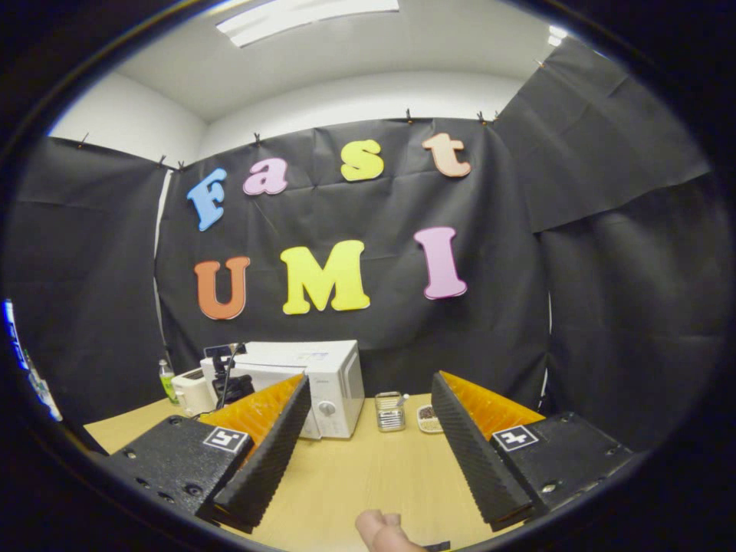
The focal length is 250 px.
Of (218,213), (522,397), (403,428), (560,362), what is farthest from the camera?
(218,213)

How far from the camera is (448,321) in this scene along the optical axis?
35.30 inches

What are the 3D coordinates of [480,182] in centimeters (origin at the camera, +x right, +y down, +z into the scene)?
(48.7, -45.9, 90.9)

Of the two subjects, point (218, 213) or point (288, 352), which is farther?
point (218, 213)

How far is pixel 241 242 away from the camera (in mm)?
998

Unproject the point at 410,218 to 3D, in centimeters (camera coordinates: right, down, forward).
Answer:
(17.4, -26.7, 95.9)

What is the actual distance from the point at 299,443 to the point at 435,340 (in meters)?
0.644

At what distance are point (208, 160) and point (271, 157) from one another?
426 millimetres

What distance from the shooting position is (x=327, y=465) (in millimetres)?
387

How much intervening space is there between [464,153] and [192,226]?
1.378m

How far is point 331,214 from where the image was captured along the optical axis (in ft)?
3.296

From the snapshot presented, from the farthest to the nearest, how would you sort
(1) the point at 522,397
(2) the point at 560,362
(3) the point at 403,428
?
(1) the point at 522,397 > (2) the point at 560,362 > (3) the point at 403,428

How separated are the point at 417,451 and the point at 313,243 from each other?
36.02 inches

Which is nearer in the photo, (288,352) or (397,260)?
(288,352)

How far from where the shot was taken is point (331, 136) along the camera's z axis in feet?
3.424

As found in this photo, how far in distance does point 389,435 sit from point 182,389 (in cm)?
60.6

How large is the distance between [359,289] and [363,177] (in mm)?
560

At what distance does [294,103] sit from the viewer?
51.05 inches

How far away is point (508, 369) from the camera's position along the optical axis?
0.830 meters

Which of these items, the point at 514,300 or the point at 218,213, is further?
the point at 218,213

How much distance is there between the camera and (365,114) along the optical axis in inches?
46.14

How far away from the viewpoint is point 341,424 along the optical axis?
502 mm

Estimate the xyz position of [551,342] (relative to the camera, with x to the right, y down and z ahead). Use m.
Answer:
(0.764, 0.304, 0.768)
